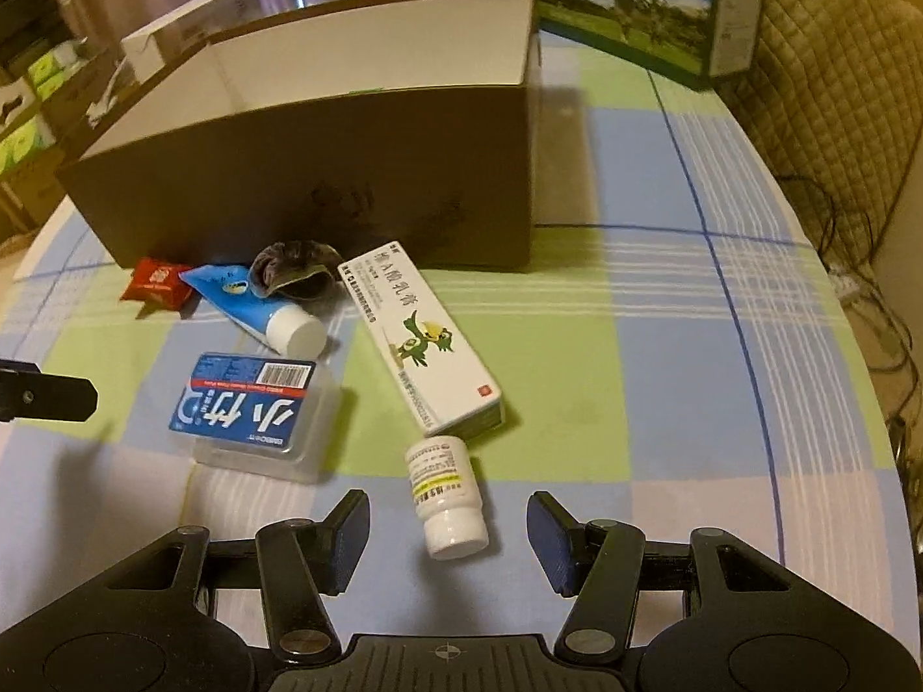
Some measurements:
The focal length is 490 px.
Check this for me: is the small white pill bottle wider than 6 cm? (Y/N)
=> N.
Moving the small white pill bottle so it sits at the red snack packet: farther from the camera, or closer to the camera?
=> farther
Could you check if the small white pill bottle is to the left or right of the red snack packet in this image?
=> right
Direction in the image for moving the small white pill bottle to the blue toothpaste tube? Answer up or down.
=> up
